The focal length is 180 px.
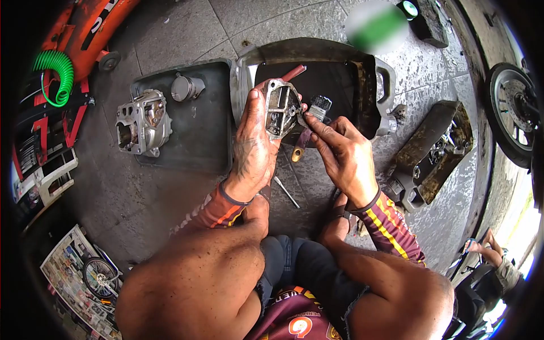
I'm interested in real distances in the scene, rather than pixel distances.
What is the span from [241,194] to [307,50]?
303 mm

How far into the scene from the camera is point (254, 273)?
0.560ft

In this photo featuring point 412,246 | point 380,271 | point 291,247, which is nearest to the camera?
point 380,271

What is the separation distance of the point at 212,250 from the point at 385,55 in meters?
0.528

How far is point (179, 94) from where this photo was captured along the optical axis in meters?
0.341

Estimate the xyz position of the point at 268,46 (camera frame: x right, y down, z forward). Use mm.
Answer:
(-22, -228, 267)

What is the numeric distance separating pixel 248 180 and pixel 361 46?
1.342ft

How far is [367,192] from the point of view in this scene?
0.763ft

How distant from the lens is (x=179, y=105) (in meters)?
0.391

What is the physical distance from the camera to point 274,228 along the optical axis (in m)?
0.510

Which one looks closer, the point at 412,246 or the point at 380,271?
the point at 380,271

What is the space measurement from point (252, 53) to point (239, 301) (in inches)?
15.05

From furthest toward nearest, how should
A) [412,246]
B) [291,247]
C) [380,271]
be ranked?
[291,247]
[412,246]
[380,271]

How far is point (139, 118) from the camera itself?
27.4cm

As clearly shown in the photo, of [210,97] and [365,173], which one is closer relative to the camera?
[365,173]

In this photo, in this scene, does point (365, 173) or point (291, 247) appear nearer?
point (365, 173)

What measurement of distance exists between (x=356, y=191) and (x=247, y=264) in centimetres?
17.2

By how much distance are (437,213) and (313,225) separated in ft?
1.714

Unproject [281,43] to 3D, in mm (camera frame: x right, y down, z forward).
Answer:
(1, -231, 262)

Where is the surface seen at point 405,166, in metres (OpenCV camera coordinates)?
(0.301, -0.006, 0.341)

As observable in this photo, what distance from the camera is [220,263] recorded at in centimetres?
15.0

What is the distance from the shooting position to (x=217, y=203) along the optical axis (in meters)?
0.234

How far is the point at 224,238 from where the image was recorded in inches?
7.87
